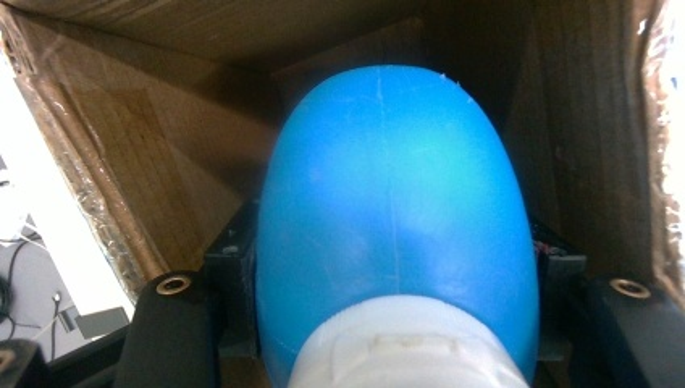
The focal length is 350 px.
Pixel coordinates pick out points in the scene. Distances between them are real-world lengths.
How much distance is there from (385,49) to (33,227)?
4.061ft

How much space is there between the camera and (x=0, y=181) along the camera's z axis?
3.208 ft

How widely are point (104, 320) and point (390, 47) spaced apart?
1.012 feet

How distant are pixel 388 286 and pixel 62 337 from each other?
1430 mm

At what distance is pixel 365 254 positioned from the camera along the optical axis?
0.217 feet

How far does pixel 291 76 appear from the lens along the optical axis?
8.08 inches

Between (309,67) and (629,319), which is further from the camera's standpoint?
(309,67)

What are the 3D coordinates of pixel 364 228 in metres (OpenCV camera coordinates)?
(0.004, 0.006, 0.067)

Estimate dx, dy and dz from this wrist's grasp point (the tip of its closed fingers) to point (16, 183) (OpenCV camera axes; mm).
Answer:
(-257, -16, 150)

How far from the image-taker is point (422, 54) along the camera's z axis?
0.655 ft

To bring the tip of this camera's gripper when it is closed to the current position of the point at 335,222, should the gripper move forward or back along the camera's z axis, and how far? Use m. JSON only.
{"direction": "back", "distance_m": 0.045}

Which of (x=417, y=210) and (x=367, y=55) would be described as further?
(x=367, y=55)

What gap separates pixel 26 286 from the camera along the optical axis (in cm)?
106.0

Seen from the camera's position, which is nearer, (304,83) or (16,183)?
(304,83)

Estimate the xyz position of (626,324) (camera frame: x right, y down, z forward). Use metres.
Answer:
(0.048, 0.022, 0.059)

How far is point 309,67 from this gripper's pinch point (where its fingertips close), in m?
0.126

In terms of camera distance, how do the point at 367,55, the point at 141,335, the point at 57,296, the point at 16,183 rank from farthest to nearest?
the point at 57,296 > the point at 16,183 > the point at 367,55 > the point at 141,335

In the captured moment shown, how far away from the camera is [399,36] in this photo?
0.199m

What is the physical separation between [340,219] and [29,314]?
1451mm

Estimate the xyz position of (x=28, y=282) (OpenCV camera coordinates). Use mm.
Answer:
(-953, 263, 1055)

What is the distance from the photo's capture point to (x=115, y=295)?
281mm

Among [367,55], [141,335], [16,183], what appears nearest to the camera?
[141,335]

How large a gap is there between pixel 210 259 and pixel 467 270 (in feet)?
0.171

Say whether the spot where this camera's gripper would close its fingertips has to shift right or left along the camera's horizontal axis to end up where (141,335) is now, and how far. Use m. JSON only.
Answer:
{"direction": "left", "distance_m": 0.043}

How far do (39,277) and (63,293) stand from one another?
84mm

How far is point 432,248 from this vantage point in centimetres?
6.6

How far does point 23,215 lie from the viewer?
1.001m
